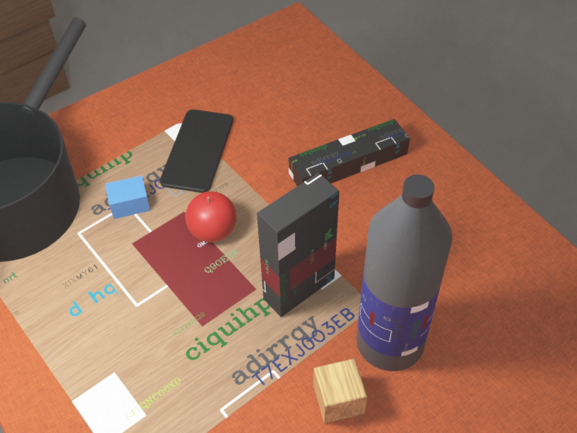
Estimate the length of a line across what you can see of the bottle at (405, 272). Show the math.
Real size ~ 8.4 cm
Edge pixels: (364, 268), (442, 277)
Apparent size = sqrt((442 - 364)**2 + (277 - 268)**2) = 79 px
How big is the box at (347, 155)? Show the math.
Real size ~ 18.5 cm
Edge pixels: (291, 177), (406, 134)
Apparent size = sqrt((406 - 291)**2 + (177 - 134)**2) = 123 px
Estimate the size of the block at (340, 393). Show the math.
Real size ~ 6.7 cm
Edge pixels: (333, 363), (346, 417)
Apparent size = sqrt((346 - 333)**2 + (417 - 363)**2) = 56 px
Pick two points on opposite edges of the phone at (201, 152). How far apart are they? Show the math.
Real size ~ 7.8 cm
Edge pixels: (174, 143), (220, 158)
Apparent size = sqrt((220 - 174)**2 + (158 - 143)**2) = 48 px
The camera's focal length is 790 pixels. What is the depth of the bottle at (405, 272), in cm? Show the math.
Distance from the camera = focal length * real size / apparent size = 790 * 8.4 / 79 = 84.0 cm
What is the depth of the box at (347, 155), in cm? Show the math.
Distance from the camera = focal length * real size / apparent size = 790 * 18.5 / 123 = 118.8 cm
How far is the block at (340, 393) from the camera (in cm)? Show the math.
Distance from the camera = focal length * real size / apparent size = 790 * 6.7 / 56 = 94.5 cm
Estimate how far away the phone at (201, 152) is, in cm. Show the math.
Distance from the camera = focal length * real size / apparent size = 790 * 7.8 / 48 = 128.4 cm
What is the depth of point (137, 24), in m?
2.572
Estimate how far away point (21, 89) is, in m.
2.270
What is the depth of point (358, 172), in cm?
117.9
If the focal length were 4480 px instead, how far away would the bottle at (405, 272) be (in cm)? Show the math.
Distance from the camera = focal length * real size / apparent size = 4480 * 8.4 / 79 = 476.4 cm
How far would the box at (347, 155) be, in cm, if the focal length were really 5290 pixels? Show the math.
Distance from the camera = focal length * real size / apparent size = 5290 * 18.5 / 123 = 795.7 cm
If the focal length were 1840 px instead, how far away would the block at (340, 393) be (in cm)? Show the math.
Distance from the camera = focal length * real size / apparent size = 1840 * 6.7 / 56 = 220.1 cm
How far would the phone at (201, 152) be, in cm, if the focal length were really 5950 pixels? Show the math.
Distance from the camera = focal length * real size / apparent size = 5950 * 7.8 / 48 = 966.9 cm
